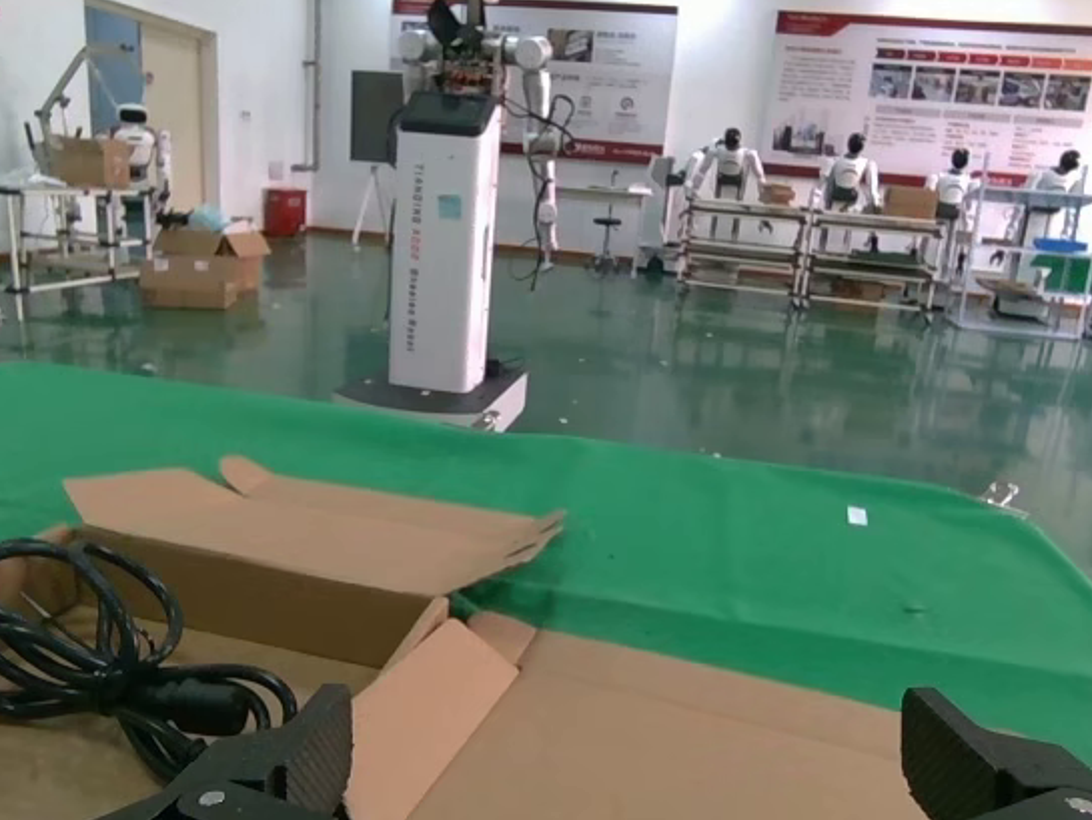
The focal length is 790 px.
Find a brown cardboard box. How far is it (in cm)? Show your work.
Location: (908, 203)
Edges: (887, 200), (937, 205)
Span in pixels = √((937 − 887)² + (205 − 200)²) = 50 px
Actual span ≈ 34.2 cm
Distance from the camera = focal length × actual span / span in pixels = 790 × 34.2 / 50 = 540.4 cm
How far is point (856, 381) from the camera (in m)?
4.148
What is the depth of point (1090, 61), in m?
5.796
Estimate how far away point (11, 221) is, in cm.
434.7
